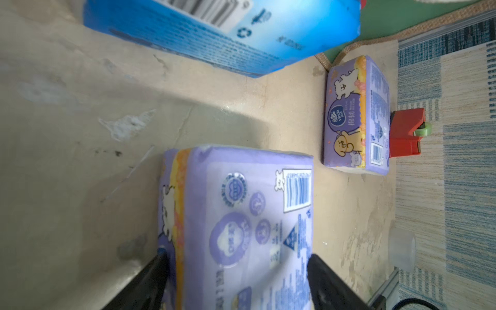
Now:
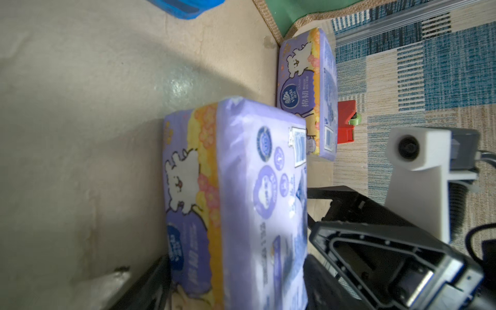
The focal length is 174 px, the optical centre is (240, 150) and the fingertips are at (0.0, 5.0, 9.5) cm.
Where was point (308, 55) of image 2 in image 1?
[355, 80]
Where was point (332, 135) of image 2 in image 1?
[381, 150]
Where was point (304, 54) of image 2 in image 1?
[351, 79]
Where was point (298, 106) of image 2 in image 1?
[344, 124]
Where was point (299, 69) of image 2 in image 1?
[345, 92]
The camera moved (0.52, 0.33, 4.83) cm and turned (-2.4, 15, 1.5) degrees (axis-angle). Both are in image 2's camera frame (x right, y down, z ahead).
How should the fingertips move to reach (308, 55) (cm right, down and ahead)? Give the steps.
In image 1: (355, 80)
Lens distortion: small
With the camera's turn undone = (355, 80) rotated by (2.4, -15, -1.5) degrees = (298, 78)
Parallax in y = 78 - 55 = 23 px
Pixels from centre = 78 - 150 = -72 px
Depth = (focal length * move down - pixels from centre * move ahead) / parallax = (174 * 0.33 - (-72) * 4.83) / 23 = (57.42 - (-347.76)) / 23 = 405.18 / 23 = 17.6 cm
Right of the camera ≈ 7.0 cm
Down from the camera ≈ -9.0 cm
Offset = (right, down, depth) - fingertips = (7.0, -9.0, 17.6) - (0.0, 5.0, 9.5) = (7.0, -14.0, 8.1) cm
Between the fingers? no
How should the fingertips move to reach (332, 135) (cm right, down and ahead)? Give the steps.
In image 1: (381, 150)
Lens distortion: small
With the camera's turn undone = (381, 150) rotated by (2.4, -15, -1.5) degrees = (318, 141)
Parallax in x = 318 - 332 = -14 px
Pixels from centre = 318 - 240 = 78 px
Depth = (focal length * move right - pixels from centre * move ahead) / parallax = (174 * 0.52 - 78 * 4.83) / (-14) = (90.48 - 376.74) / (-14) = -286.26 / (-14) = 20.4 cm
Right of the camera = (x - centre x) * depth / focal length = (332 - 240) * 20.4 / 174 = 10.8 cm
Down from the camera = (y - centre y) * depth / focal length = (135 - 150) * 20.4 / 174 = -1.8 cm
Offset = (right, down, depth) - fingertips = (10.8, -1.8, 20.4) - (0.0, 5.0, 9.5) = (10.8, -6.8, 10.9) cm
Between the fingers? no
